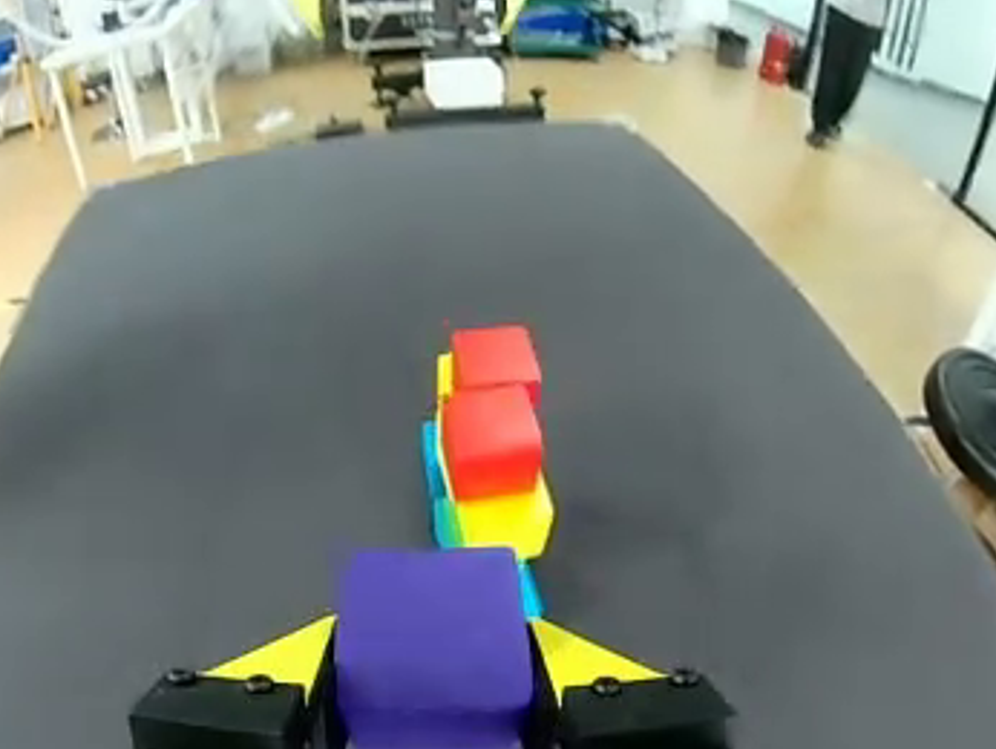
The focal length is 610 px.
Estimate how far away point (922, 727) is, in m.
0.216
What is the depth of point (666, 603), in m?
0.282
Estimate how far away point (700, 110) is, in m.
2.916
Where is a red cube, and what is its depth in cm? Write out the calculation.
Position in the image: (490, 427)
Edges: (487, 391), (496, 497)
Apparent size = sqrt((496 - 487)**2 + (497 - 391)**2) = 106 px
Real size ~ 3.8 cm
Distance from the camera = focal length * real size / apparent size = 610 * 3.8 / 106 = 21.9 cm
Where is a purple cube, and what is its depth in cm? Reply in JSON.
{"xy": [433, 658], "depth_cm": 8.4}
